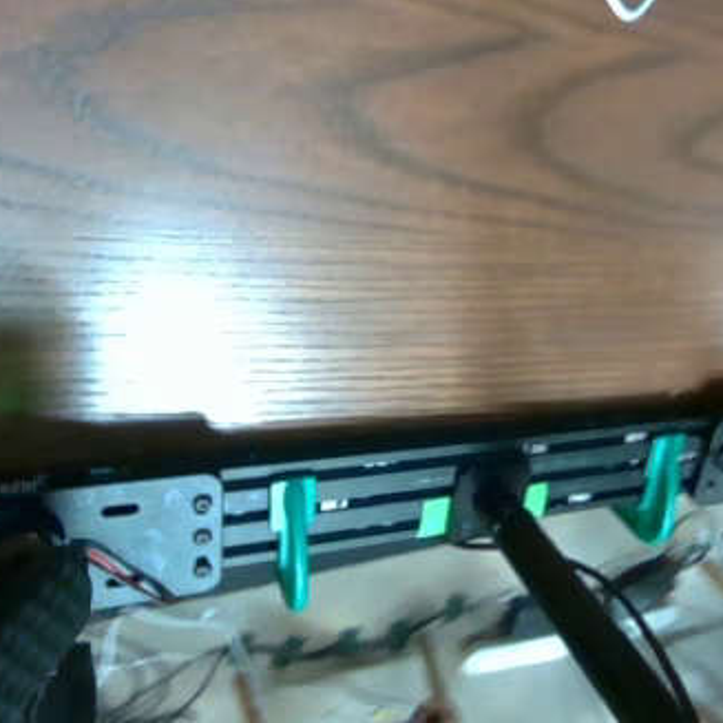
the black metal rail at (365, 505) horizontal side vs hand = Left.
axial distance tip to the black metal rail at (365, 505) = 22.7 cm.
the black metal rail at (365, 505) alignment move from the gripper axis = Left by 2.5 cm / down by 17.9 cm.
